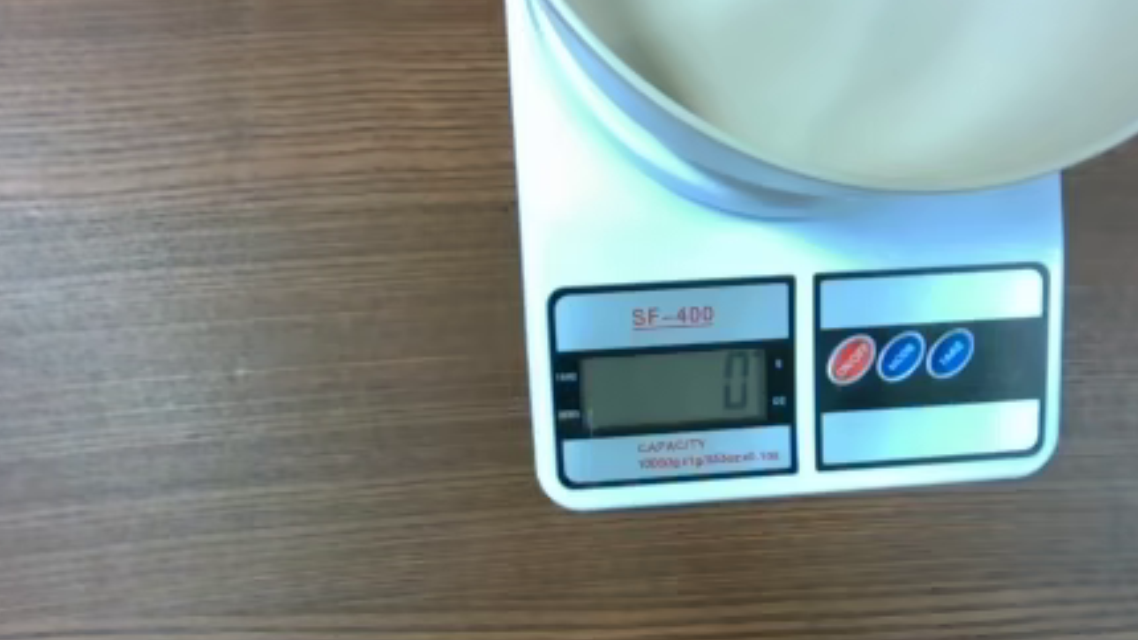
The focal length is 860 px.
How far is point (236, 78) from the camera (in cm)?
24.6
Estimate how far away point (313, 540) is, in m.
0.252
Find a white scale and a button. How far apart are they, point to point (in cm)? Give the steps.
White scale: at (800, 355), depth ≈ 23.9 cm
Button: at (954, 347), depth ≈ 24.1 cm
Gap in the image plane ≈ 4.4 cm
Depth gap = 24.1 - 23.9 = 0.2 cm
Distance = √(gap in the image plane² + depth gap²) = √(4.4² + 0.2²) = 4.4 cm
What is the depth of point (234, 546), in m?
0.251
